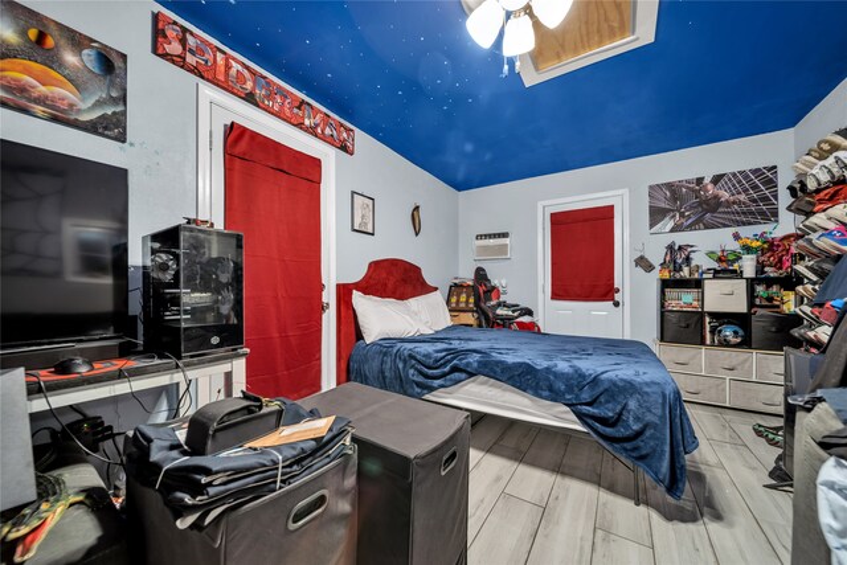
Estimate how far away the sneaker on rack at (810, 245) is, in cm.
195.8
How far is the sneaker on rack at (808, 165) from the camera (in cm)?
203.5
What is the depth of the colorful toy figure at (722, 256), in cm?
297.1
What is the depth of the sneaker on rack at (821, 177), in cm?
189.6
